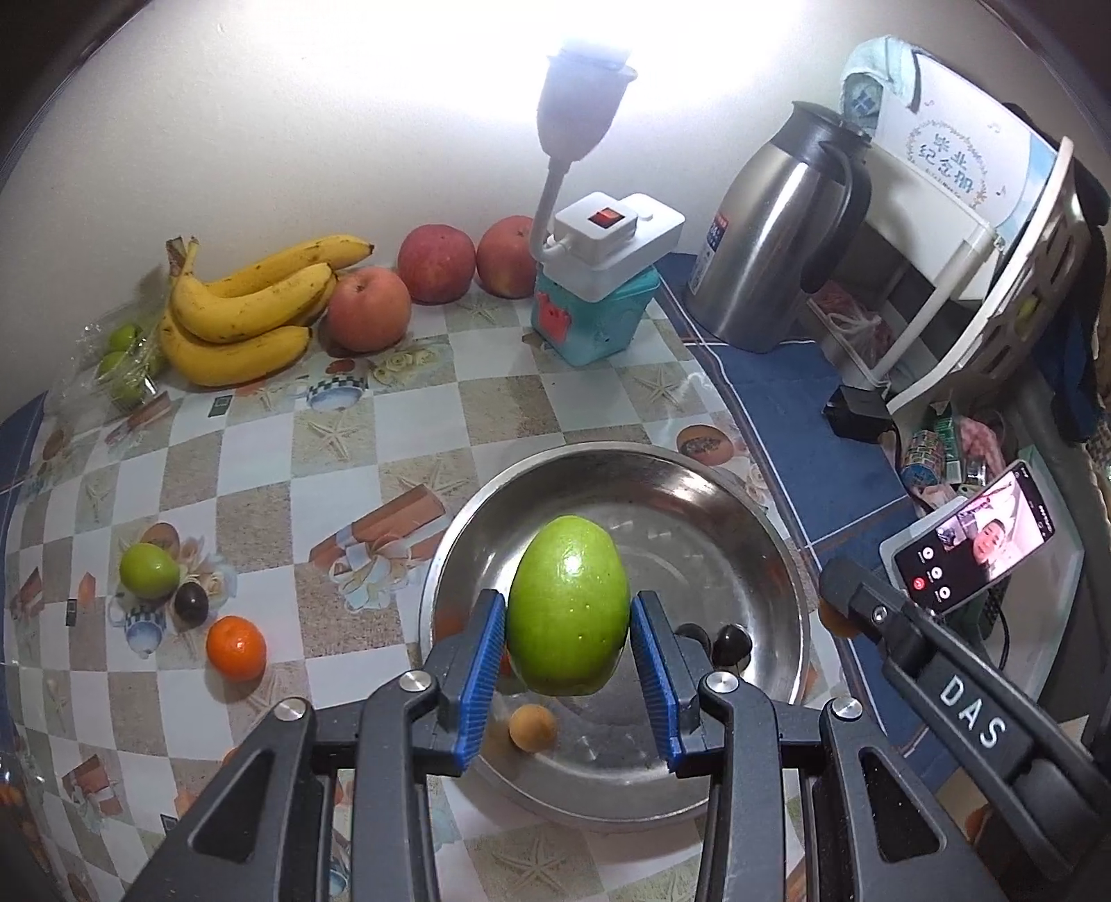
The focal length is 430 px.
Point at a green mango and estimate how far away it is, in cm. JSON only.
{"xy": [569, 604], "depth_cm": 10.6}
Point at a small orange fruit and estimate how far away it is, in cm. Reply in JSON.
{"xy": [532, 727], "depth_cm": 19.6}
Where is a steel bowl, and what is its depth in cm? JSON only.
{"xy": [756, 514], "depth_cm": 26.6}
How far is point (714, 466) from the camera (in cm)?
31.9
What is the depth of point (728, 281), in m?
0.362
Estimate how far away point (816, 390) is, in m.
0.398
